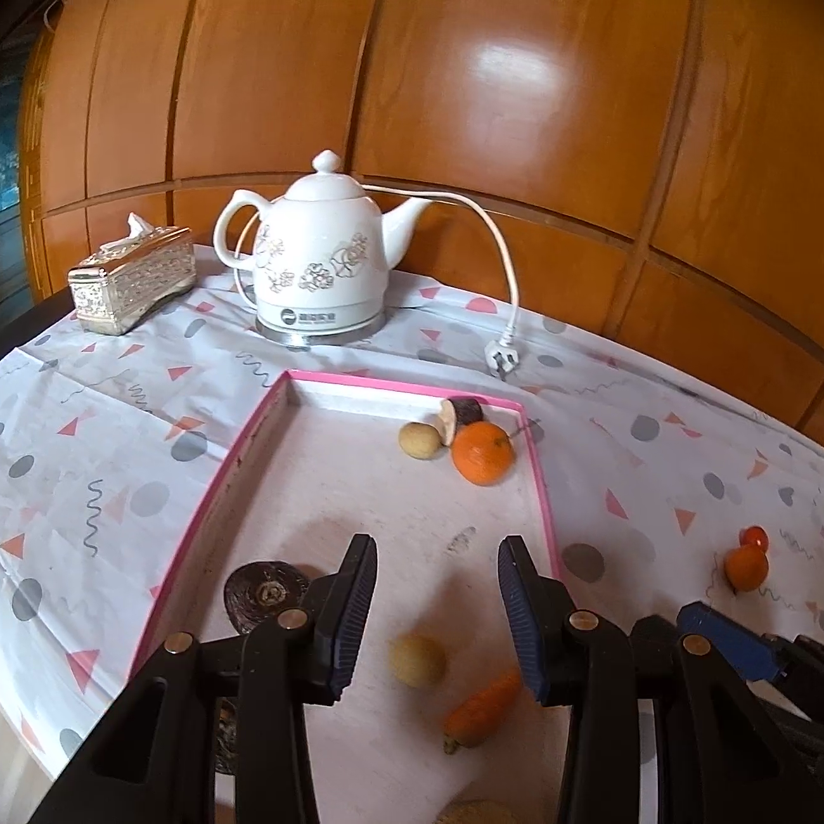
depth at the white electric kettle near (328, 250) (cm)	31.4
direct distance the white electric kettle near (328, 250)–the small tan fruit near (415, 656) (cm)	32.5
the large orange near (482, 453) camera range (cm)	23.9
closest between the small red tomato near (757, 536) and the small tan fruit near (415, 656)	small tan fruit
